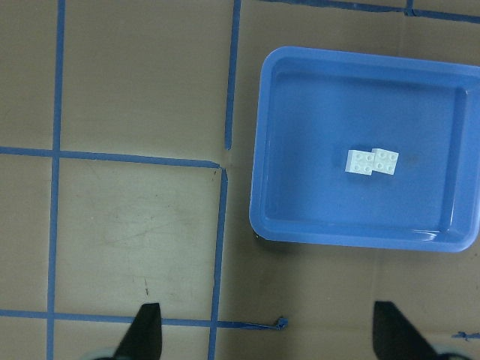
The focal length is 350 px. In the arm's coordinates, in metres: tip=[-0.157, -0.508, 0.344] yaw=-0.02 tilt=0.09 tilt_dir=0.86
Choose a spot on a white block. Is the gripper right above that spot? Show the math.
White block: at (358, 160)
Going straight down, the gripper lands at: (238, 210)
Error right in the picture ≈ 0.172 m
Error up in the picture ≈ 0.070 m
Picture right, in the arm's axes = (cos(yaw), sin(yaw)) = (cos(-0.02), sin(-0.02)) = (1.000, -0.020)
Picture up, in the arm's axes = (-sin(yaw), cos(yaw)) = (0.020, 1.000)
Move = error right × picture right + error up × picture up = 0.172 × (1.000, -0.020) + 0.070 × (0.020, 1.000) = (0.173, 0.067) m
Goal = tip + move = (-0.157, -0.508) + (0.173, 0.067) = (0.016, -0.441) m
Distance to move = √(0.173² + 0.067²) = 0.186 m
Lined up (within 0.02 m)? 0.186 ≥ 0.02, so no
